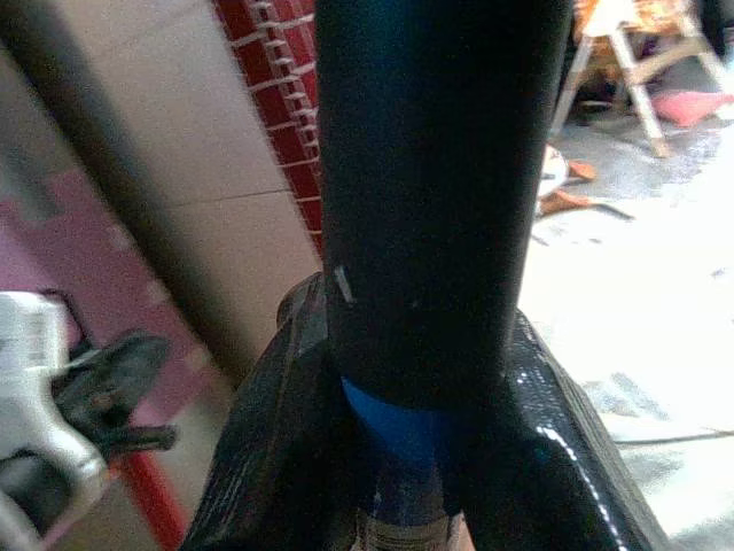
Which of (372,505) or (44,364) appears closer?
(372,505)

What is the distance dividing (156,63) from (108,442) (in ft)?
1.84

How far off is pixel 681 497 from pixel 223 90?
1.03 meters

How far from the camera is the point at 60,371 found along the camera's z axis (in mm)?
257

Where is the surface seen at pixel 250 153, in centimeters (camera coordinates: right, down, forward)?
(-16.0, -16.0, 64.3)

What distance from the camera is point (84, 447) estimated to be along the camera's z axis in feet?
0.80

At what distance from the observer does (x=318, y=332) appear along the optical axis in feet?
0.22

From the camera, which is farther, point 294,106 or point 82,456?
point 294,106

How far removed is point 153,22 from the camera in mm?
605

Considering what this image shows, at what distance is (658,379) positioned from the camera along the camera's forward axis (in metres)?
1.06

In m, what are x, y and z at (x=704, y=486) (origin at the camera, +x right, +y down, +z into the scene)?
(0.621, 0.397, 0.861)

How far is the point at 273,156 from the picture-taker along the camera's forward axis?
2.056ft

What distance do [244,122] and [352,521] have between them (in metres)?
0.62

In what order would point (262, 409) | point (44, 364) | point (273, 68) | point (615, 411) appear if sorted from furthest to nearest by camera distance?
point (615, 411) → point (273, 68) → point (44, 364) → point (262, 409)

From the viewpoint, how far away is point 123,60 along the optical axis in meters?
0.68

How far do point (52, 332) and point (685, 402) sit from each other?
45.72 inches

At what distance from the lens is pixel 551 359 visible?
0.07 meters

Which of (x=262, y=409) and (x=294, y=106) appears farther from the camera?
(x=294, y=106)

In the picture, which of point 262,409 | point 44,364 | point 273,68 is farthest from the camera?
point 273,68

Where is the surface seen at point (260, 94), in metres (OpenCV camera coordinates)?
(-0.130, -0.215, 0.573)

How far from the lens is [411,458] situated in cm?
6.2

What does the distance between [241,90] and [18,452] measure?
47.9 cm

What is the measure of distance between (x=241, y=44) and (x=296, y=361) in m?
0.57
